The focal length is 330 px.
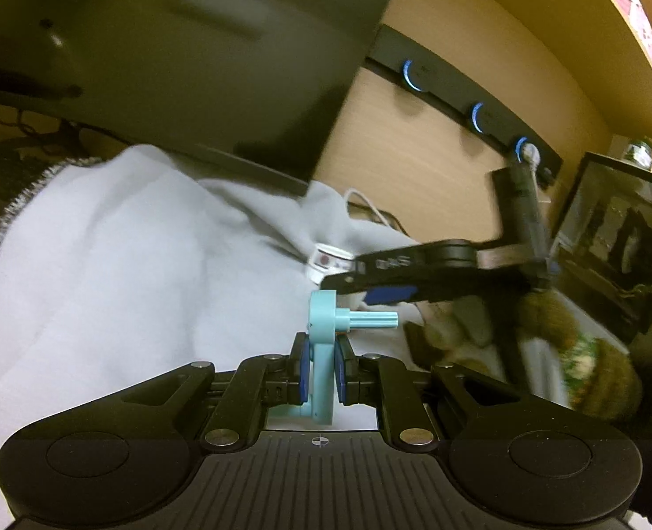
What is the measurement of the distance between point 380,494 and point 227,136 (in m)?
0.376

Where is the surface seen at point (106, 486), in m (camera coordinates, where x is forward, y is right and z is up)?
(0.040, -0.040, -0.041)

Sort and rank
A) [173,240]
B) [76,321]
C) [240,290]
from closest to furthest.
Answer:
[76,321]
[173,240]
[240,290]

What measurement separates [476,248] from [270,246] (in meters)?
0.273

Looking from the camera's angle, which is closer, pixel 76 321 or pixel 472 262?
pixel 76 321

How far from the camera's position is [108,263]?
20.0cm

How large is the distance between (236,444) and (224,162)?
35.2 cm

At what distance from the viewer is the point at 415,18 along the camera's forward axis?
0.435 m

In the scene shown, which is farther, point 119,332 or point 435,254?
point 435,254

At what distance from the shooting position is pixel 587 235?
52.4 centimetres

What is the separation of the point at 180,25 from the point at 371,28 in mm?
234

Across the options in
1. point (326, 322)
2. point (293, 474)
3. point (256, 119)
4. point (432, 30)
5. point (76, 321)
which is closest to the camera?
point (293, 474)

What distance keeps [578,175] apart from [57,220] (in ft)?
2.773

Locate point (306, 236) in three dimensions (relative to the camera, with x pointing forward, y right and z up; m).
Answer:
(0.418, -0.025, 0.037)

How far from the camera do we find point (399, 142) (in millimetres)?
538

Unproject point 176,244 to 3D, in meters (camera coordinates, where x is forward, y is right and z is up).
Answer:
(0.250, -0.121, 0.016)

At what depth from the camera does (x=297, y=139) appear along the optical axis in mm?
369

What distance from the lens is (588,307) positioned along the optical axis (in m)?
0.503

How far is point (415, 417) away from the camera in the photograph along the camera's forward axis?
69mm

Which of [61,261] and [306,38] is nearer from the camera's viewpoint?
[61,261]

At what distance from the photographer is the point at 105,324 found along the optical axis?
17.2 centimetres

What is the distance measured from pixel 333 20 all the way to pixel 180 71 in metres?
0.193

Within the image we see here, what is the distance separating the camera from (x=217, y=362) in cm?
20.9
